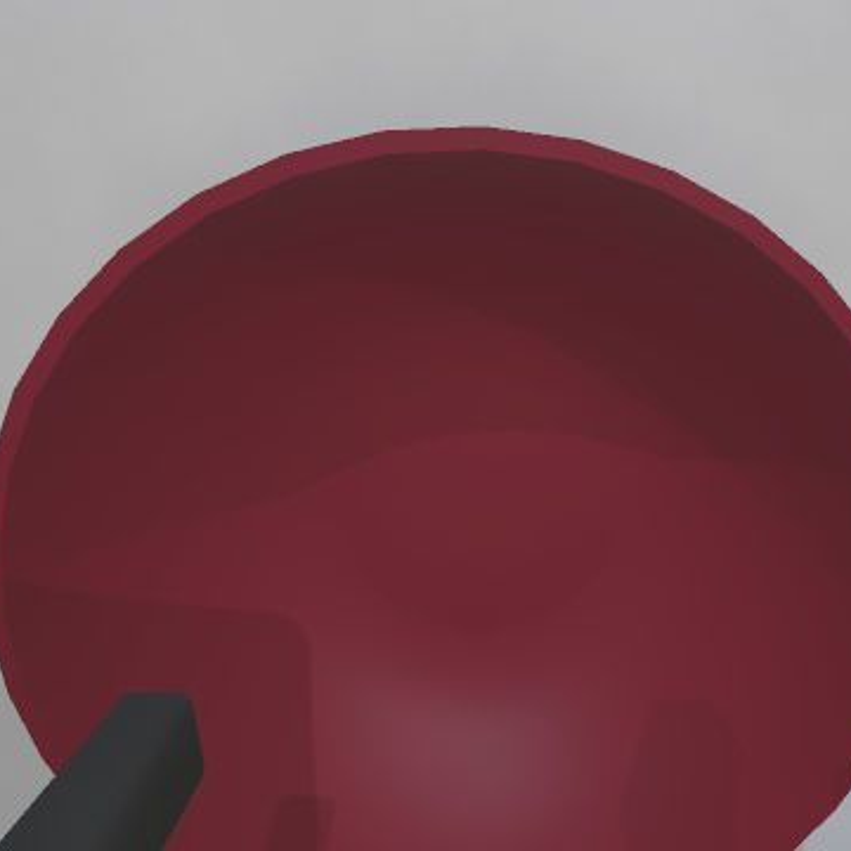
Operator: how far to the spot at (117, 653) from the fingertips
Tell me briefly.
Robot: Approximately 93 mm.
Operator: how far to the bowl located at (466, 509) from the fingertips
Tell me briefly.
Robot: Approximately 77 mm.
